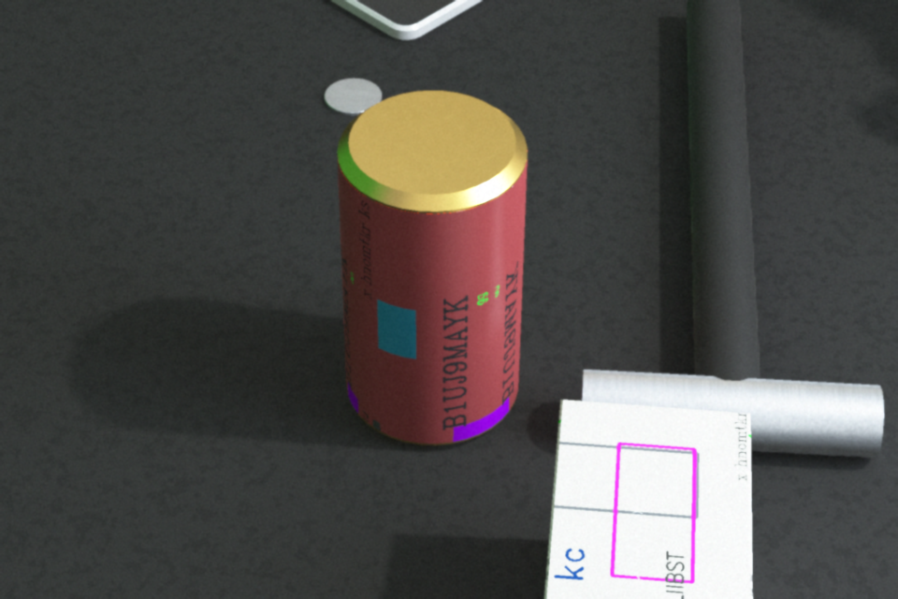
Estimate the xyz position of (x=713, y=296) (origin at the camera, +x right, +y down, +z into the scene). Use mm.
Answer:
(103, -1, 801)

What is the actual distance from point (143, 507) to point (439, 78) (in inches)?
11.14

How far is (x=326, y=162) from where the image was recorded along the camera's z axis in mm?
899

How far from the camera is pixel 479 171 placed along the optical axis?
2.301 ft

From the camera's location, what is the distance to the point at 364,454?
2.530 feet

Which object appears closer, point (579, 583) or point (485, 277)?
point (579, 583)

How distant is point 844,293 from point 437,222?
219mm

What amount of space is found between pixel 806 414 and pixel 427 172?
171mm

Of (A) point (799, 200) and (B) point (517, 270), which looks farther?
(A) point (799, 200)

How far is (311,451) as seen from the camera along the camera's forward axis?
0.772m

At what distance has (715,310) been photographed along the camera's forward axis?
31.28 inches

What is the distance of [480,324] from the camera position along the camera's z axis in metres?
0.734

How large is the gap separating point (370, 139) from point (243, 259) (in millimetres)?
154

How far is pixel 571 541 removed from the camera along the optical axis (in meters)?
0.645

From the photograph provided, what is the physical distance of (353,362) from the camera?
76.5 centimetres

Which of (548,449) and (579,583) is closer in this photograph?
(579,583)

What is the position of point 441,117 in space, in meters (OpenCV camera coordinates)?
(-0.003, -0.064, 0.723)
